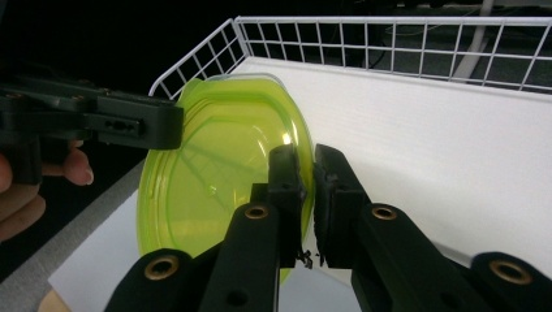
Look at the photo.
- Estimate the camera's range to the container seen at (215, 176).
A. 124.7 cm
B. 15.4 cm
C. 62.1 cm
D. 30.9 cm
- B. 15.4 cm
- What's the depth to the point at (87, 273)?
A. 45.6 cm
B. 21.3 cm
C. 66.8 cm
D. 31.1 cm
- A. 45.6 cm
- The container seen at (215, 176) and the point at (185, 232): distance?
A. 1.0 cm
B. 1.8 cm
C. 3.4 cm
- C. 3.4 cm
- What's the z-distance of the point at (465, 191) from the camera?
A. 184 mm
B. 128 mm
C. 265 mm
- A. 184 mm
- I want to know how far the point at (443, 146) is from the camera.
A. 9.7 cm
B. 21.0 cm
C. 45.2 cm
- B. 21.0 cm
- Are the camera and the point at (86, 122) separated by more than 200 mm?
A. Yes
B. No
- B. No
